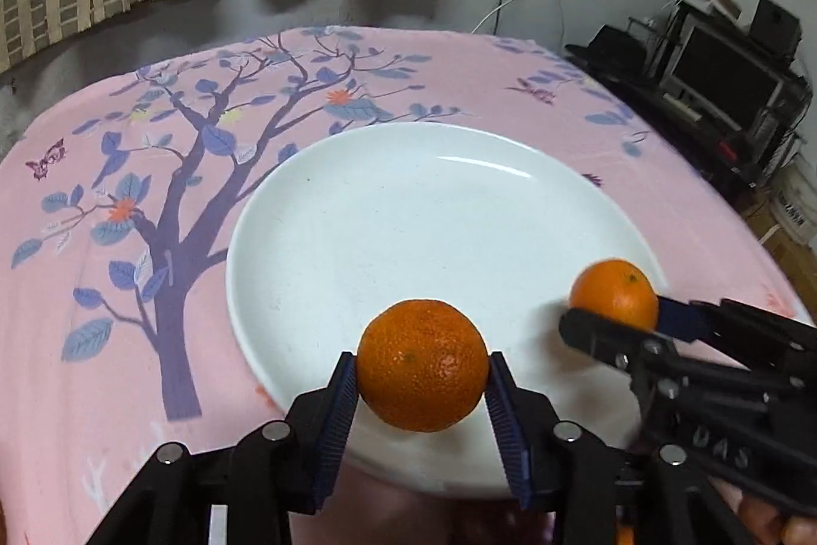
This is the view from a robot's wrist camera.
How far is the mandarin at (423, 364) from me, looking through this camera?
Roughly 4.1 in from the viewpoint.

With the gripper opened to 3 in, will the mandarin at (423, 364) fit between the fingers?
yes

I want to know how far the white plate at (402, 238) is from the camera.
The white plate at (402, 238) sits about 8.9 in away.

